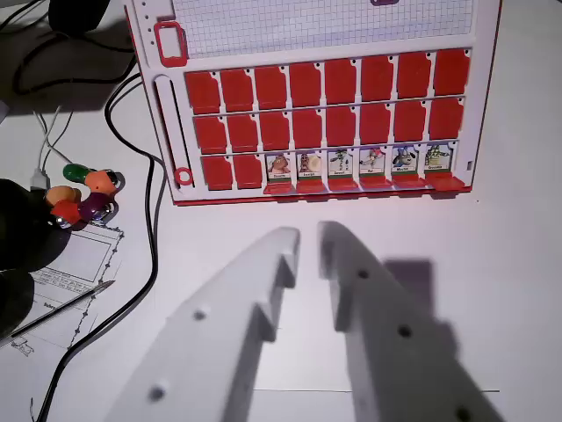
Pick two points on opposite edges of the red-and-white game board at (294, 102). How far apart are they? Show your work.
Actual size ≈ 30.9 cm
Endpoints: (148, 102), (486, 102)
Size in the image = 486 - 148 = 338 px
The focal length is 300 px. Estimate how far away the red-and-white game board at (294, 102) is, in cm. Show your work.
Distance from the camera = focal length · actual size / size in the image = 300 · 30.9 / 338 = 27.4 cm
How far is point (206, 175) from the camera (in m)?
0.314
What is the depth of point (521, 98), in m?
0.347
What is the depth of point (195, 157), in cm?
30.7
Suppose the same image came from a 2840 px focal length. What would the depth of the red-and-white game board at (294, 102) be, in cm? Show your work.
Distance from the camera = focal length · actual size / size in the image = 2840 · 30.9 / 338 = 259.6 cm
